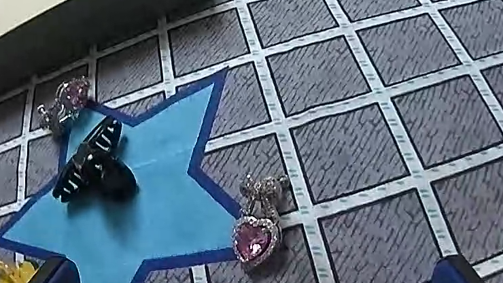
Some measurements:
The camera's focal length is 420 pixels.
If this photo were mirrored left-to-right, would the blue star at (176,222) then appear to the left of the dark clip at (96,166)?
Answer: yes
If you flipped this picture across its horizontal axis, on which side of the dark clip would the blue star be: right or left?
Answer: right
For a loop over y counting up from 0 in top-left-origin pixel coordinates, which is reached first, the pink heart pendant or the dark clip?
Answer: the dark clip
